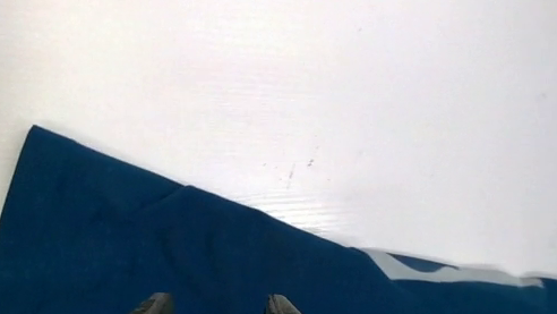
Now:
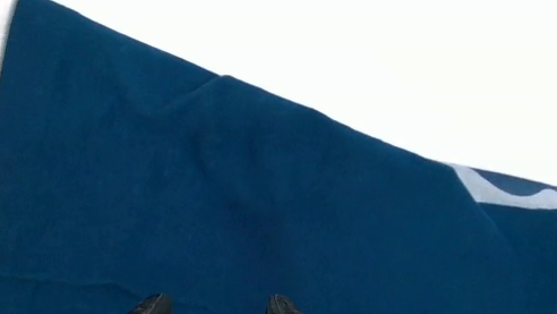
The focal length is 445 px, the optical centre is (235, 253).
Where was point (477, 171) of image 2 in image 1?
[390, 255]
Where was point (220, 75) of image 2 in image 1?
[184, 185]
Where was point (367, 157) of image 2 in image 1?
[300, 247]
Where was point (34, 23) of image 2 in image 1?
[40, 149]
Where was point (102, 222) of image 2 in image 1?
[87, 302]
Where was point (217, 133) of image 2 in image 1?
[182, 230]
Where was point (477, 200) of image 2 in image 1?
[391, 277]
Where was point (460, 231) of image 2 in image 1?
[378, 304]
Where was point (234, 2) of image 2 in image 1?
[195, 132]
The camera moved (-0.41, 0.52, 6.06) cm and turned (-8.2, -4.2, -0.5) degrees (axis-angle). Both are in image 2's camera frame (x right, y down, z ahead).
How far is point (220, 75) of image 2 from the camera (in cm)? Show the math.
Same point in image 1: (184, 185)
Lens distortion: small
Without the rotation = (184, 185) rotated by (8.2, 4.2, 0.5) degrees = (217, 118)
Shift in y = 118 - 75 = 43 px
Pixels from centre = 118 - 253 = -135 px
Depth = (focal length * move down - pixels from centre * move ahead) / shift = (445 * 0.52 - (-135) * 6.06) / 43 = (231.4 - (-818.1)) / 43 = 1049.5 / 43 = 24.4 cm
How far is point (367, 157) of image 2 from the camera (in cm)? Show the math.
Same point in image 1: (300, 247)
Lens distortion: small
Without the rotation = (300, 247) rotated by (8.2, 4.2, 0.5) degrees = (335, 183)
Shift in x = 335 - 367 = -32 px
Pixels from centre = 335 - 235 = 100 px
Depth = (focal length * move right - pixels from centre * move ahead) / shift = (445 * (-0.41) - 100 * 6.06) / (-32) = (-182.45 - 606) / (-32) = -788.45 / (-32) = 24.6 cm
